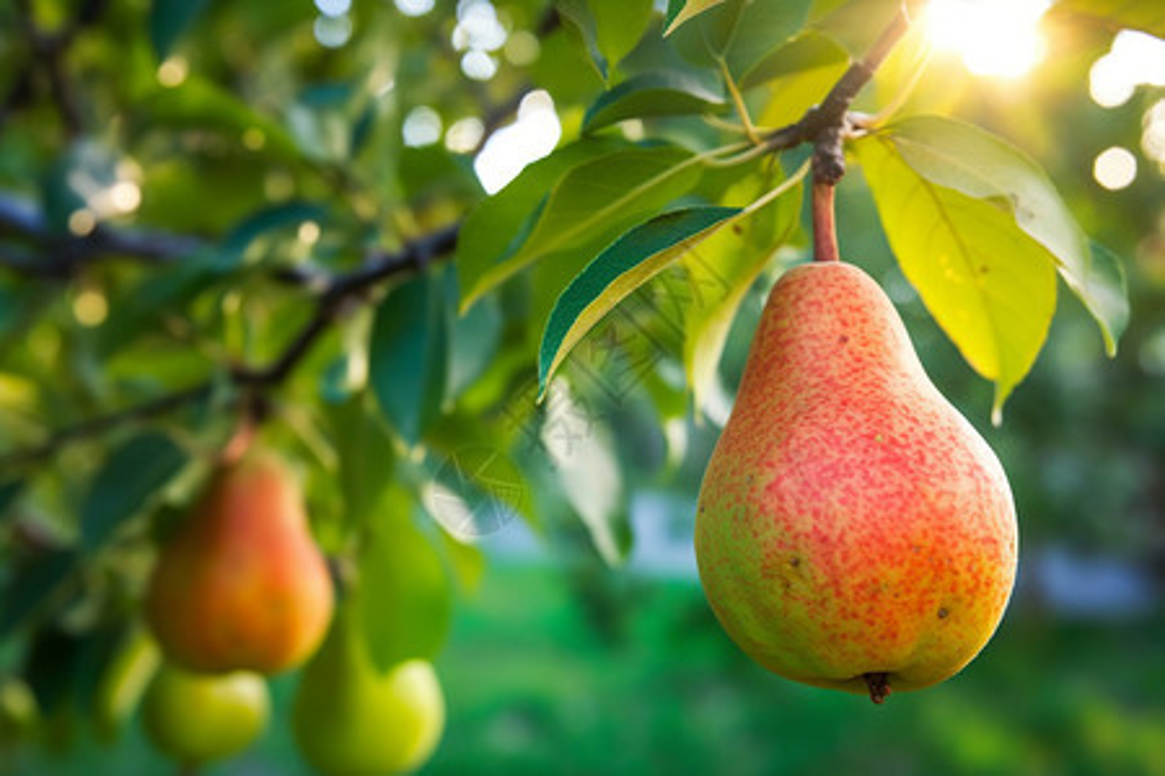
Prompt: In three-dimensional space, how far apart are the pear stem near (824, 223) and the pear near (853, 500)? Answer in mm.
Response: Roughly 81 millimetres.

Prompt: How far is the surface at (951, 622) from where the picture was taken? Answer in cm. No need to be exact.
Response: Roughly 36 centimetres.

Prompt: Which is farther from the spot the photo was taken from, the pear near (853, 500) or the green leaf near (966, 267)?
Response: The green leaf.

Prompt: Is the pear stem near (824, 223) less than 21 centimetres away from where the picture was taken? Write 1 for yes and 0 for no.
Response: 0

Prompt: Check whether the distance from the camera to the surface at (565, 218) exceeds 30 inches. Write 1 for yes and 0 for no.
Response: 0

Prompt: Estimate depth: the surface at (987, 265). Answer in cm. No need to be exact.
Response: Roughly 42 centimetres.

